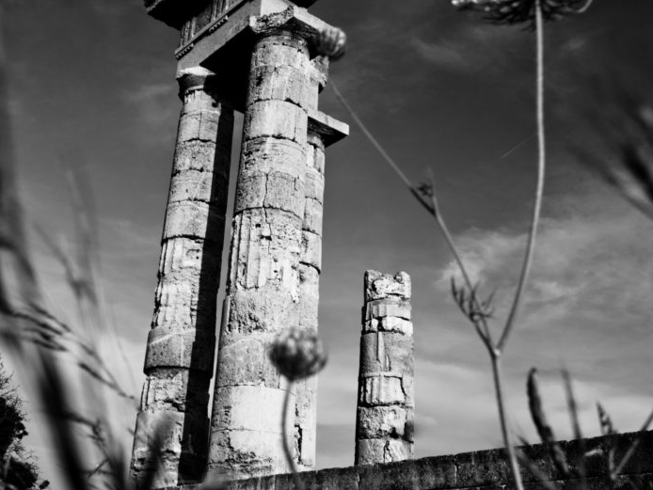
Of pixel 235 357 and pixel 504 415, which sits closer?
pixel 504 415

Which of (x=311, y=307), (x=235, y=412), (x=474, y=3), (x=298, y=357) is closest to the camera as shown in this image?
(x=298, y=357)

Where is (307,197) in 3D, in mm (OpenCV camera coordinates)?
(-363, -886, 13236)

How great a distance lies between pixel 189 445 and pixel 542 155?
978cm

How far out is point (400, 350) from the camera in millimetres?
13807

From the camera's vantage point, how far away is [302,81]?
10738 mm

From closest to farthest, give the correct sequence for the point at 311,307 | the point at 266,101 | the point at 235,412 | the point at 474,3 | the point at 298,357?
1. the point at 298,357
2. the point at 474,3
3. the point at 235,412
4. the point at 266,101
5. the point at 311,307

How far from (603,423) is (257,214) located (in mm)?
8956

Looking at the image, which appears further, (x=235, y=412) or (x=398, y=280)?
(x=398, y=280)

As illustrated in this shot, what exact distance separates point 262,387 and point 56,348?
848 cm

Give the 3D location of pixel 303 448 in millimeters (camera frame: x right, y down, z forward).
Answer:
(-371, 3267, 11293)

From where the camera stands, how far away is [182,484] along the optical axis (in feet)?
25.6

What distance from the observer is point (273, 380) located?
29.7ft

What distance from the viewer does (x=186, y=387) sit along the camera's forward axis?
34.1ft

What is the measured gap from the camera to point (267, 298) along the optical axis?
935 centimetres

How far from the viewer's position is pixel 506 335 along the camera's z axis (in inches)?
45.0

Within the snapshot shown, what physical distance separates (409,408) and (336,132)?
218 inches

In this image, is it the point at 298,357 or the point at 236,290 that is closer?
the point at 298,357

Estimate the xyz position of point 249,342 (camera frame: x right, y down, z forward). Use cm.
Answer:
(-99, 127, 911)

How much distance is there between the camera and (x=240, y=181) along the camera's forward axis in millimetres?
10230

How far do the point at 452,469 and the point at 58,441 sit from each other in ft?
18.2

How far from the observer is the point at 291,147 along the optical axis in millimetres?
10214

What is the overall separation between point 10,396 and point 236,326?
1402cm
